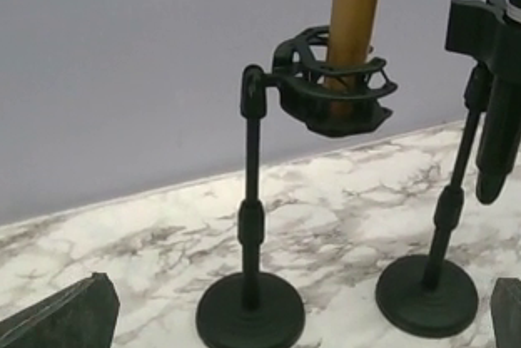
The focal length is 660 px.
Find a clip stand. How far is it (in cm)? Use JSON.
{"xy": [251, 313], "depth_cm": 65.2}
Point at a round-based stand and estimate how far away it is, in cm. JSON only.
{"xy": [436, 313], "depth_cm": 67.4}
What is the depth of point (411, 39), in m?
0.864
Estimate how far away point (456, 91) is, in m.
0.962
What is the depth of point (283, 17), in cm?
76.1
